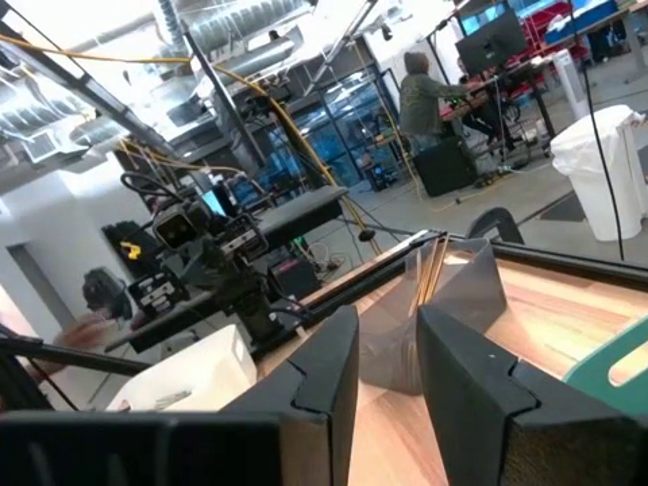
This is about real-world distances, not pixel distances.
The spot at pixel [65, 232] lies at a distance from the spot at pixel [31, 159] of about 3.2 feet.
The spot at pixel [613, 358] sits 0.8 feet from the camera.
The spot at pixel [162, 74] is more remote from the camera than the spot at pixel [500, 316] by 13.9 feet.
